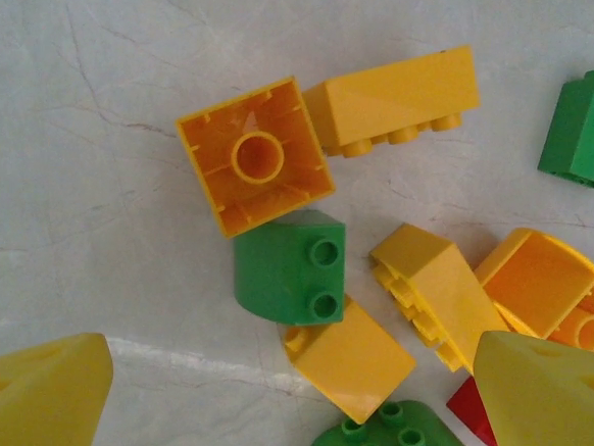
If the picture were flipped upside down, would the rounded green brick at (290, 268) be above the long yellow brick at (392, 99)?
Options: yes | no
yes
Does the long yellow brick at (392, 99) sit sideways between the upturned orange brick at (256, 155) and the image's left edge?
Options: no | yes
no
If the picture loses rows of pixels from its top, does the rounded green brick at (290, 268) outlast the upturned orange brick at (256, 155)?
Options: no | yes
yes
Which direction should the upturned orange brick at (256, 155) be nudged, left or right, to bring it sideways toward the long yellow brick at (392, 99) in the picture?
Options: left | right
right
